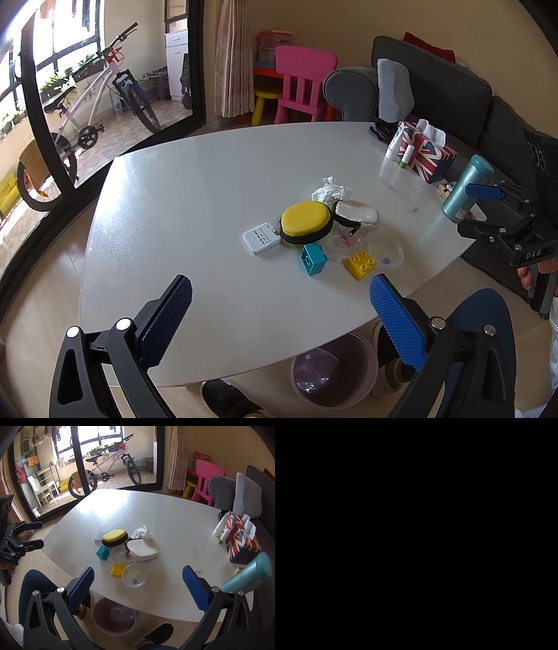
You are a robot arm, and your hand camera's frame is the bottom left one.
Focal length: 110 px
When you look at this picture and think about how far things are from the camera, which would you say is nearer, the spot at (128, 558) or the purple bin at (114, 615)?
The spot at (128, 558)

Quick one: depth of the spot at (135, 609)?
20.4 centimeters

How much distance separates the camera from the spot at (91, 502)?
53.6 centimeters

